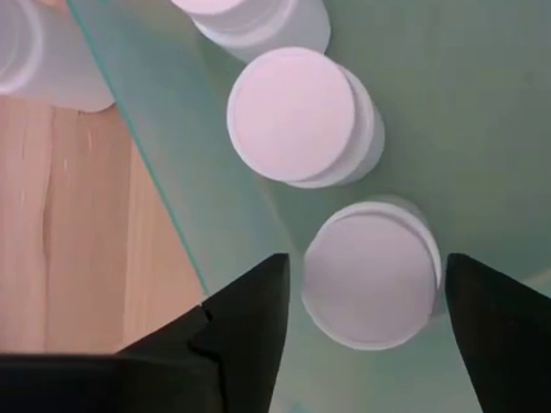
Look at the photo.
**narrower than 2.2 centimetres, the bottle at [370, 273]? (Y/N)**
N

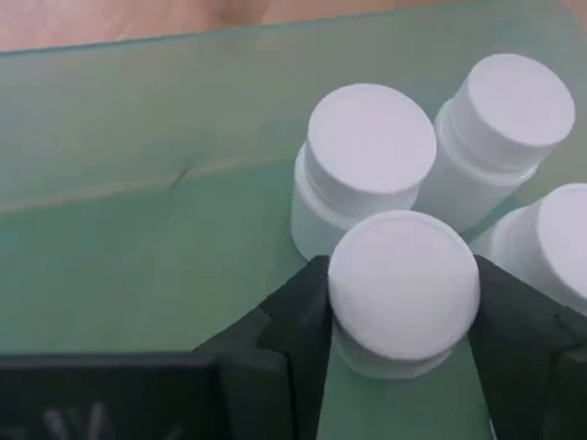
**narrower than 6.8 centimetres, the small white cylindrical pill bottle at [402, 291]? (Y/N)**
Y

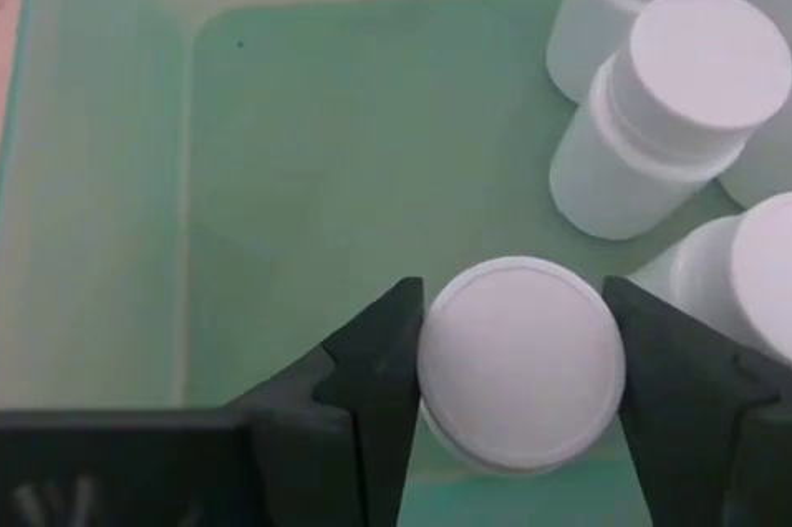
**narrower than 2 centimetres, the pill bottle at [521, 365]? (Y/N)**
N

